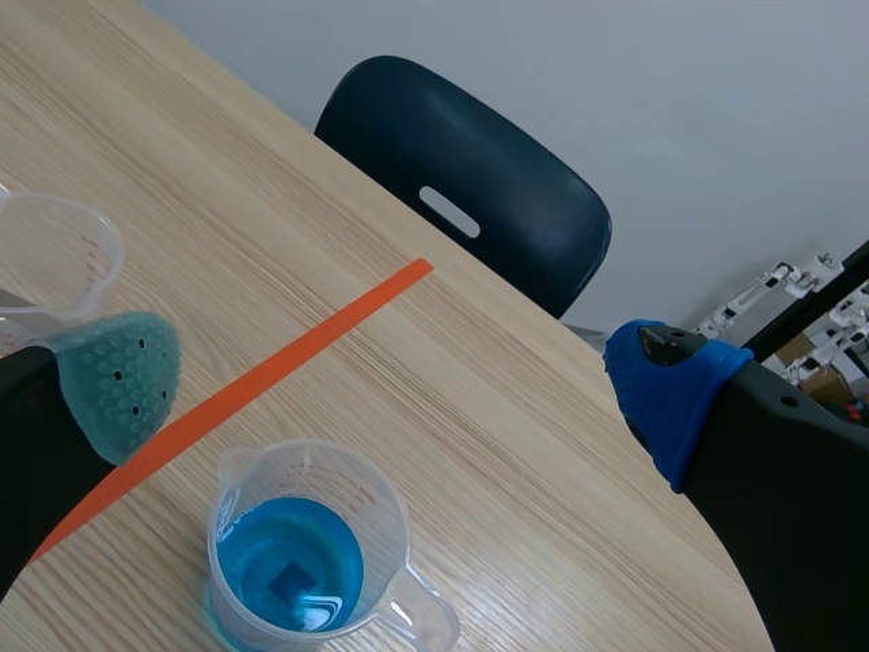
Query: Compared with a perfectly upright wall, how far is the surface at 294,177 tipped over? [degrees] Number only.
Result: 90
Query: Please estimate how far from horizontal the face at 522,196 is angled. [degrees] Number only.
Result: 54
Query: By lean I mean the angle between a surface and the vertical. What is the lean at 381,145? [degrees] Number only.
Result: 20
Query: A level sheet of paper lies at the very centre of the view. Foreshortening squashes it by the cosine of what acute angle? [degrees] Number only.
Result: 49
